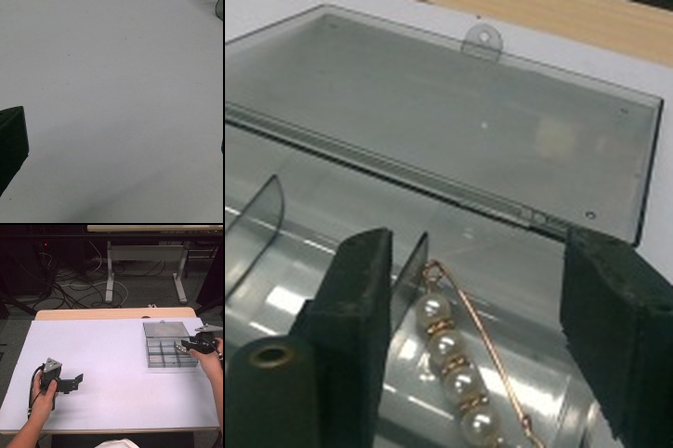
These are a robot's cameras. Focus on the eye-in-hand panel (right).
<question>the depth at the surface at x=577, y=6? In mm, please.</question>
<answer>I'd estimate 350 millimeters.</answer>
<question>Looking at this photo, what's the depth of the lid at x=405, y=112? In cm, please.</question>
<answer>Roughly 23.4 centimeters from the viewpoint.</answer>
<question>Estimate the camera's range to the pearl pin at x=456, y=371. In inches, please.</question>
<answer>The camera is 6.3 inches from the pearl pin at x=456, y=371.</answer>
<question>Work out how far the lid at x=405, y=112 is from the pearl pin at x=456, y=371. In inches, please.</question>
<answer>I'd say 4.9 inches.</answer>
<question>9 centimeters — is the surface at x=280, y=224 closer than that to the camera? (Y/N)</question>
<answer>N</answer>
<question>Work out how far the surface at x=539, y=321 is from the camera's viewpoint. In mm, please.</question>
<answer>It's roughly 174 millimeters from the lens.</answer>
